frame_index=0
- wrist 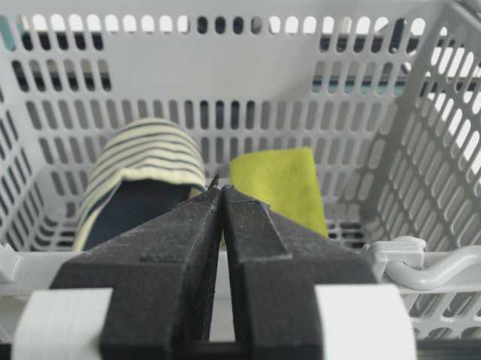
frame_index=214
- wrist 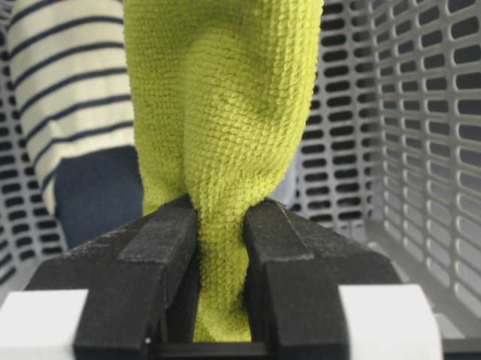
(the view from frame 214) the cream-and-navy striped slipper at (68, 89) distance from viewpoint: 31.8 cm
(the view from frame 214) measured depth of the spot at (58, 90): 31.9 cm
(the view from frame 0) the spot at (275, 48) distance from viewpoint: 39.4 cm
